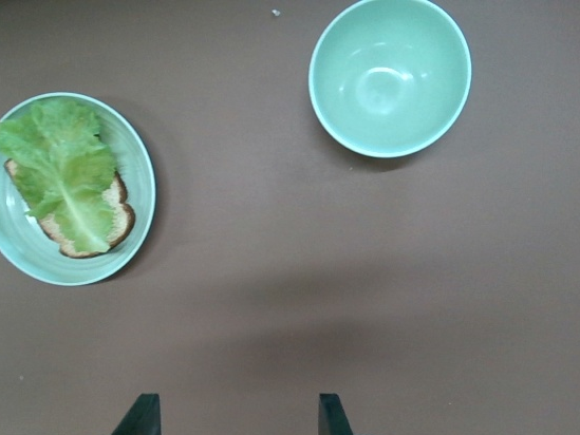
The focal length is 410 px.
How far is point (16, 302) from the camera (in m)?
0.48
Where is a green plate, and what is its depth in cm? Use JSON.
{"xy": [138, 181], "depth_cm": 43.5}
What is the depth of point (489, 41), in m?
0.38
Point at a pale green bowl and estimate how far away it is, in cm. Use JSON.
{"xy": [389, 75], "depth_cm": 38.4}
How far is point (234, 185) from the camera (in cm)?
42.9
